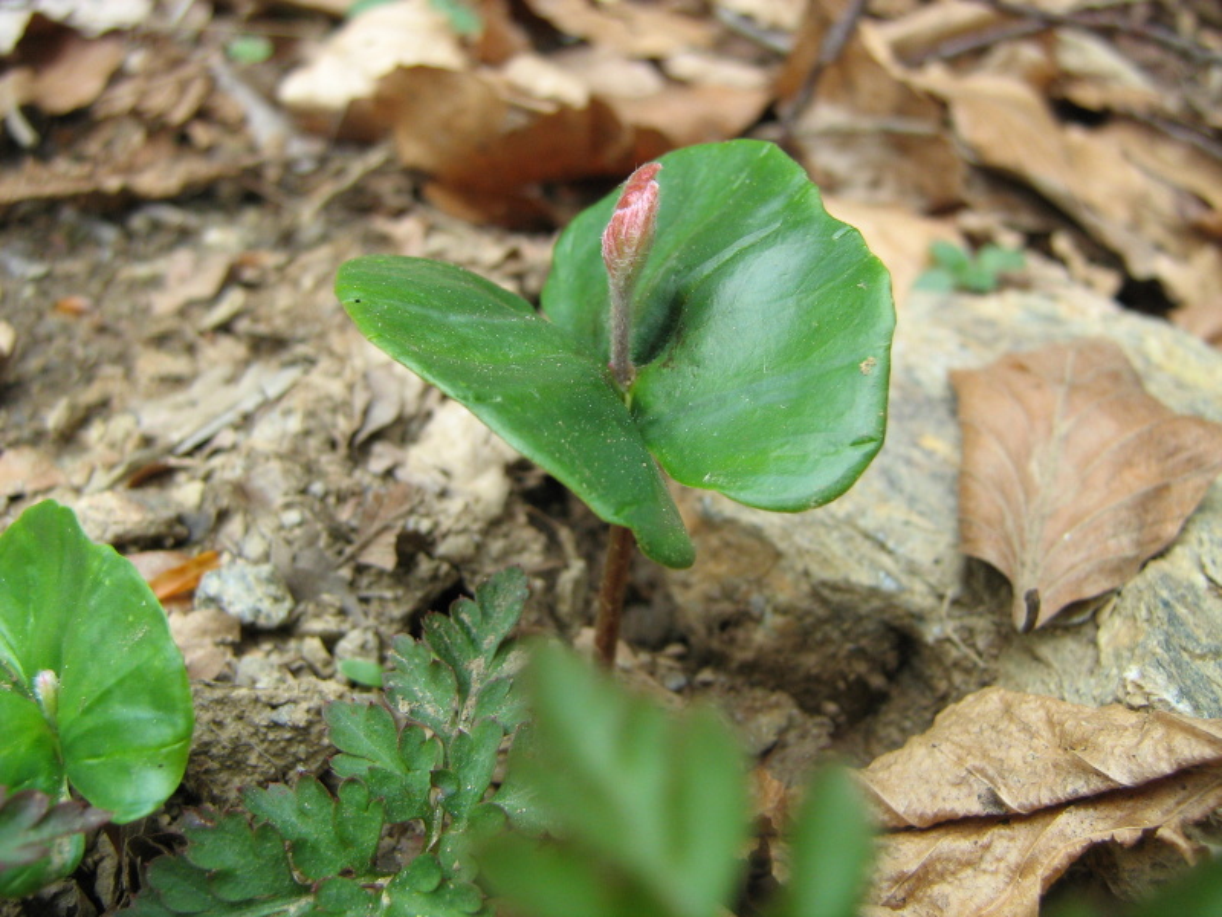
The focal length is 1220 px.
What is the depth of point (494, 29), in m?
0.21
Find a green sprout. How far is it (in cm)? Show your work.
Location: (666, 347)
Endpoints: (373, 343), (886, 343)
Span in pixels = 886 - 373 = 513 px
Real span: about 4.2 cm
Distance = focal length * real span / span in pixels = 1220 * 4.2 / 513 = 10.0 cm
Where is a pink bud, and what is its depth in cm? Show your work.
Location: (631, 225)
Endpoints: (616, 283), (649, 162)
Span in pixels = sqrt((649 - 616)^2 + (283 - 162)^2) = 125 px
Real span: about 1.0 cm
Distance = focal length * real span / span in pixels = 1220 * 1.0 / 125 = 9.8 cm
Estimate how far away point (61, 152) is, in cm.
17.7
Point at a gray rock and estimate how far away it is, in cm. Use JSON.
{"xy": [248, 593], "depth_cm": 12.2}
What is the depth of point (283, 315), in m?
0.16
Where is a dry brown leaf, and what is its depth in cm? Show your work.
Location: (74, 72)
Endpoints: (29, 101), (121, 40)
Span in pixels = sqrt((121 - 29)^2 + (101 - 40)^2) = 110 px
Real span: about 1.7 cm
Distance = focal length * real span / span in pixels = 1220 * 1.7 / 110 = 18.9 cm
